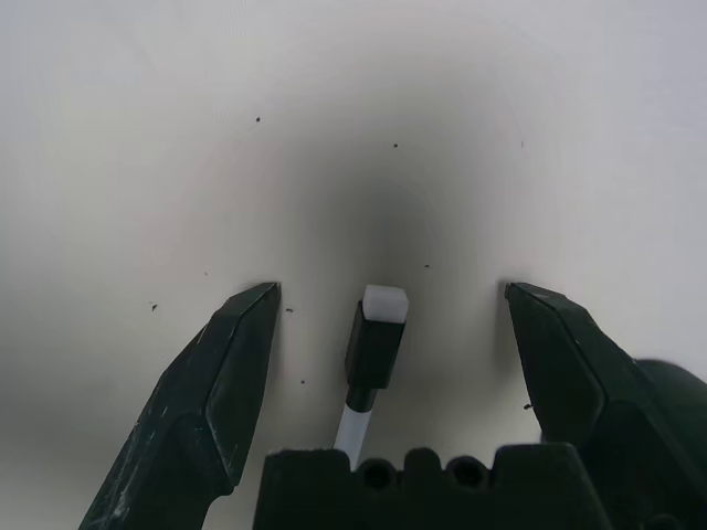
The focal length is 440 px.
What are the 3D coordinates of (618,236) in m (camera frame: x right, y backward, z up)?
(0.076, -0.122, 0.007)

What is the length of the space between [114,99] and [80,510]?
13.7 cm

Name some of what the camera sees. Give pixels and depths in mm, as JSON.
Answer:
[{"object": "small white pen", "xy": [373, 352], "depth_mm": 120}]

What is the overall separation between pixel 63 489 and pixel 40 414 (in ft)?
0.107

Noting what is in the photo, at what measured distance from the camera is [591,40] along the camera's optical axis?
99mm

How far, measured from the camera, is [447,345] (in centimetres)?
13.2

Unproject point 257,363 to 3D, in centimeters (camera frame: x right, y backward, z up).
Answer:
(-2.2, -10.4, -2.4)

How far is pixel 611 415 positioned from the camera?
76 millimetres

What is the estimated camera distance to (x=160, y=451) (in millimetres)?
67

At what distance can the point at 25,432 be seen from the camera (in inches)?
5.12

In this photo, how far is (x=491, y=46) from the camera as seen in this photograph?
9.8 cm

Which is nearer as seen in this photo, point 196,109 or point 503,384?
point 196,109

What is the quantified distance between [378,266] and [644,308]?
0.086 metres

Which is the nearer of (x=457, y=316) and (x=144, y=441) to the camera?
(x=144, y=441)

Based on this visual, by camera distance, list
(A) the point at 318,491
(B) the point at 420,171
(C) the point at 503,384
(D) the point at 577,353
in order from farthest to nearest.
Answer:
(C) the point at 503,384
(B) the point at 420,171
(D) the point at 577,353
(A) the point at 318,491

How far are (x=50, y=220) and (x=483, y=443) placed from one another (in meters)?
0.149

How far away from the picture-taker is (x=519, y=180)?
112 millimetres

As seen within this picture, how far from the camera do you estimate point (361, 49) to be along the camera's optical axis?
0.313ft
